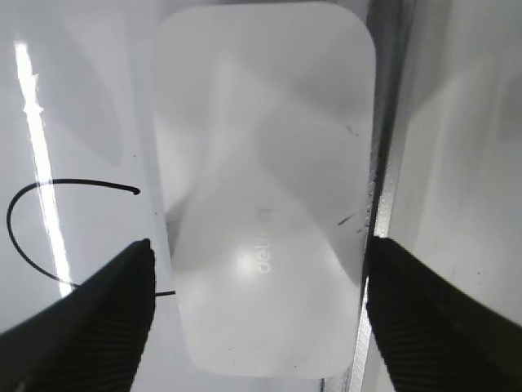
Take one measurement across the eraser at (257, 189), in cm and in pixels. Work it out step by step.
Actual span: about 6.0 cm
Edges: (162, 188), (369, 191)
Span in pixels = sqrt((369 - 162)^2 + (191 - 188)^2) = 207 px
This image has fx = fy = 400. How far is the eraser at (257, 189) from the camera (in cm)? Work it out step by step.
Depth = focal length * actual span / span in pixels = 400 * 6.0 / 207 = 11.6 cm
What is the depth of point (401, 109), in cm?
13.8
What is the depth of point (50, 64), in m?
0.136
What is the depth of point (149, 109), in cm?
13.9
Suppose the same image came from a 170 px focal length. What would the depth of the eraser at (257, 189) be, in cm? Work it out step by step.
Depth = focal length * actual span / span in pixels = 170 * 6.0 / 207 = 4.9 cm
